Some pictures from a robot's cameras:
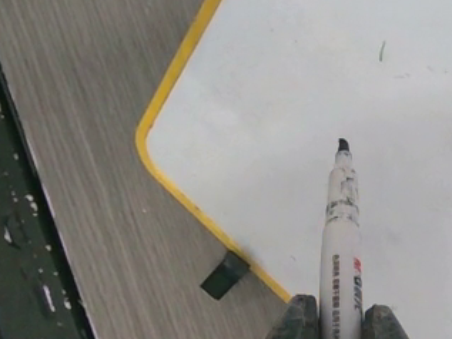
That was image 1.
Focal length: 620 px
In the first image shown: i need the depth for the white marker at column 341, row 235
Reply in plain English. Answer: In camera coordinates, the white marker at column 341, row 235 has a depth of 5.7 inches.
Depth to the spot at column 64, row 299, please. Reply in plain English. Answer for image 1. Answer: The camera depth at the spot at column 64, row 299 is 14.0 inches.
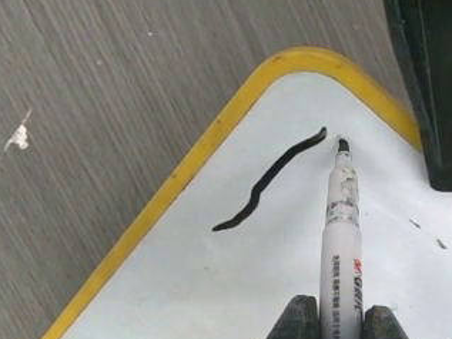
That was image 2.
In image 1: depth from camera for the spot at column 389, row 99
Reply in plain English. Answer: The camera is separated from the spot at column 389, row 99 by 9.3 inches.
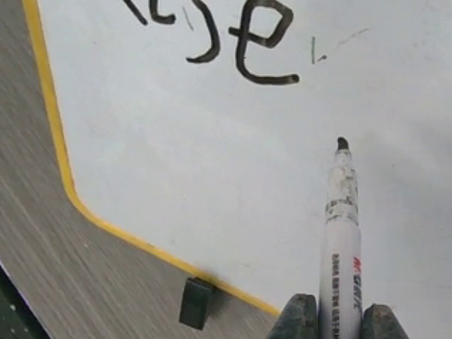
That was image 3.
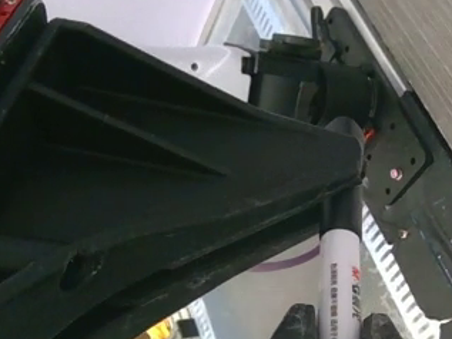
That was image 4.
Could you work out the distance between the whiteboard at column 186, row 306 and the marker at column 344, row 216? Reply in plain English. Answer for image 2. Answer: The distance of the whiteboard at column 186, row 306 from the marker at column 344, row 216 is about 4.0 inches.
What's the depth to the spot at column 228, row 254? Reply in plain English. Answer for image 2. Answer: The estimated depth of the spot at column 228, row 254 from the camera is 8.3 inches.
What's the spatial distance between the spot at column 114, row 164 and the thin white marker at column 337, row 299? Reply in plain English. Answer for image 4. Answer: A straight line from the spot at column 114, row 164 to the thin white marker at column 337, row 299 would be 2.3 inches long.
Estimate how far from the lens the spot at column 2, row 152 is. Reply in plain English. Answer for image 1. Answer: The camera sees the spot at column 2, row 152 at a depth of 14.5 inches.
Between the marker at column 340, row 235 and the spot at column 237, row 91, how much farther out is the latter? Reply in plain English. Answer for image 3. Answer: The depth of the spot at column 237, row 91 minus the depth of the marker at column 340, row 235 comes out to 2.9 inches.
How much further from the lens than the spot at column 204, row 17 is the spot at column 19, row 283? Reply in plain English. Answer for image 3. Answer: How much farther the spot at column 19, row 283 is than the spot at column 204, row 17 from the camera: 6.3 inches.
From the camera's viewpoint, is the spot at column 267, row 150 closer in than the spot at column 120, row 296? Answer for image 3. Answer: yes
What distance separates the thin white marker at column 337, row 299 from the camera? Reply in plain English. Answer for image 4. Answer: The camera's distance to the thin white marker at column 337, row 299 comes out to 5.3 inches.
